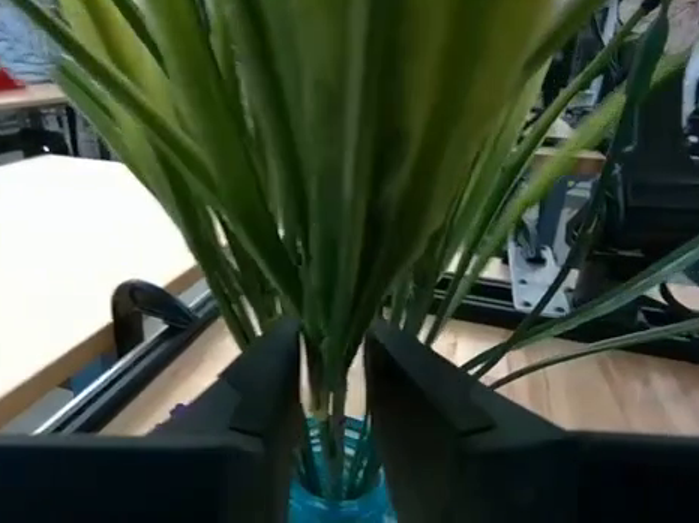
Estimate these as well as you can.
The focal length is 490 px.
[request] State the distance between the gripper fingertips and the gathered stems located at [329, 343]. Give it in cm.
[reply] 1.3 cm.
